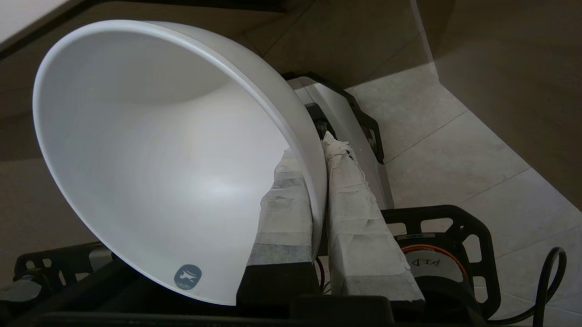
Can you see whether the spot at pixel (486, 56) or the spot at pixel (441, 142) is farther from the camera? Answer: the spot at pixel (441, 142)
Can you see whether the spot at pixel (410, 121) or the spot at pixel (27, 78) is farther from the camera? Answer: the spot at pixel (410, 121)
Can you see whether the spot at pixel (530, 280) or the spot at pixel (459, 88) is farther from the camera? Answer: the spot at pixel (530, 280)
How long would a straight line from the spot at pixel (383, 30) to the spot at pixel (410, 121) be? A rough figure will do. Spell it out. Answer: three hundred fifty-two millimetres
